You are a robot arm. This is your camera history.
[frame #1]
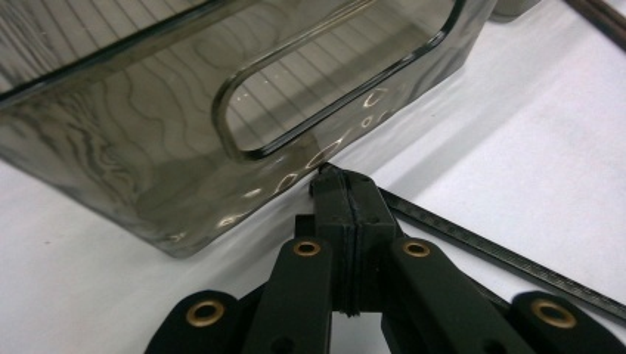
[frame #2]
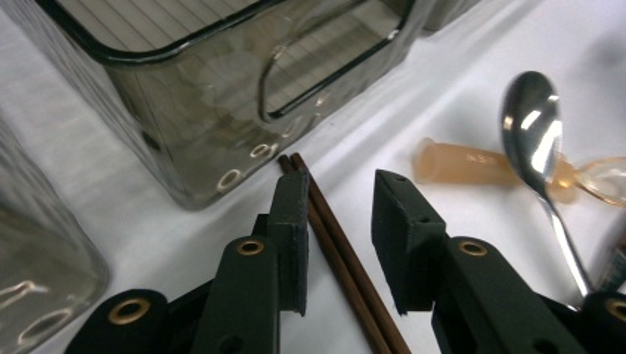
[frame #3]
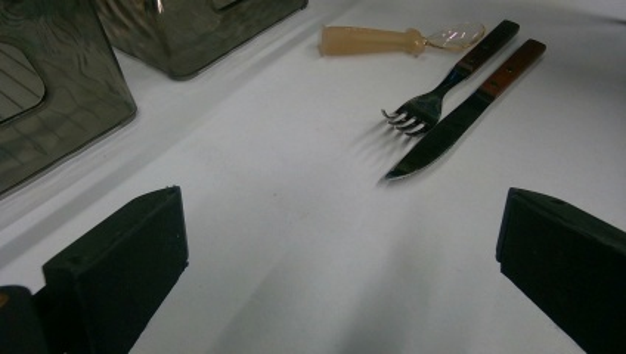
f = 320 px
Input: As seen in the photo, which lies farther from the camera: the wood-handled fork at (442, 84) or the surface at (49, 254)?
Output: the wood-handled fork at (442, 84)
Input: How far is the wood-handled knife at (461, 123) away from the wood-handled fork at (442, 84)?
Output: 4 centimeters
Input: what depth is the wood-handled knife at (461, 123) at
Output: 20 centimeters
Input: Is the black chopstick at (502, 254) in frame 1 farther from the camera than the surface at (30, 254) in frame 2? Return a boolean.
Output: true
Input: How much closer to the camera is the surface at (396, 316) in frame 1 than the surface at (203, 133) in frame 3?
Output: 11 centimeters
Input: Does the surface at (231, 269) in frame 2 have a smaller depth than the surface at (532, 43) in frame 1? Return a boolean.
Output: true
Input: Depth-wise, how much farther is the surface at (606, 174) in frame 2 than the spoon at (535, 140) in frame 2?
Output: 3 centimeters
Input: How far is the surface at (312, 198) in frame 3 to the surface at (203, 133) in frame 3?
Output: 7 centimeters
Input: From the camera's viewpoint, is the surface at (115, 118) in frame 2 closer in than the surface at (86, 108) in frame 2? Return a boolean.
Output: true
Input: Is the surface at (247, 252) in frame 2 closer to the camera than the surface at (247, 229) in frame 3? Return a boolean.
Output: true
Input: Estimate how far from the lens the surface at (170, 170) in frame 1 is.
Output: 7 centimeters
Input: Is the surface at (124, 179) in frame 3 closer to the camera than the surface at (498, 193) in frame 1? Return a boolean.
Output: false
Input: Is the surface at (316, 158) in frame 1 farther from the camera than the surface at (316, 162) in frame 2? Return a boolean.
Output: false
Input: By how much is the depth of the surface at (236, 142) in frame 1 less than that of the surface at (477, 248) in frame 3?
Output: 7 centimeters
